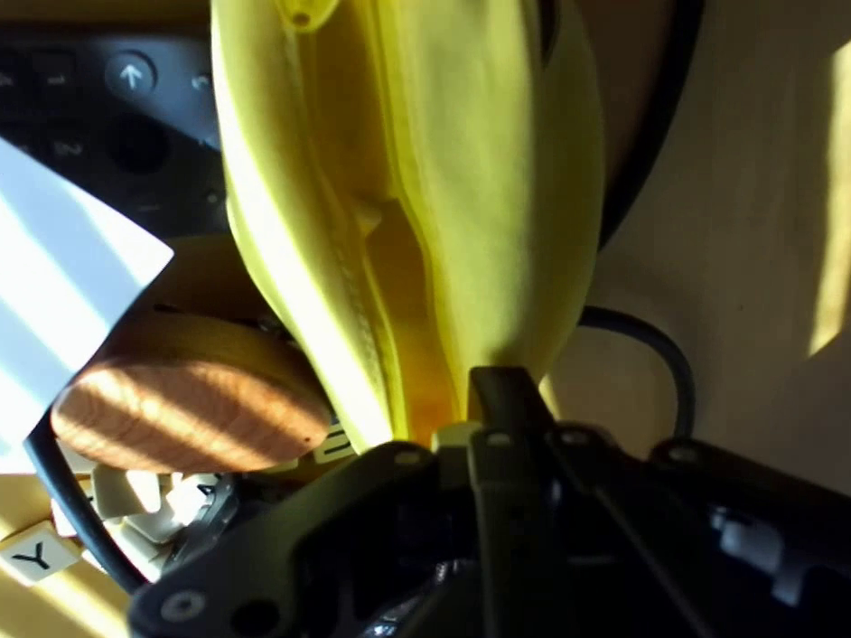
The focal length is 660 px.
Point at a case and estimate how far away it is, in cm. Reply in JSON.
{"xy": [483, 181], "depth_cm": 14.3}
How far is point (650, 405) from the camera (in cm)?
28.6
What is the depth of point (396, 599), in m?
0.117
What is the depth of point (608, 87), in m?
0.200
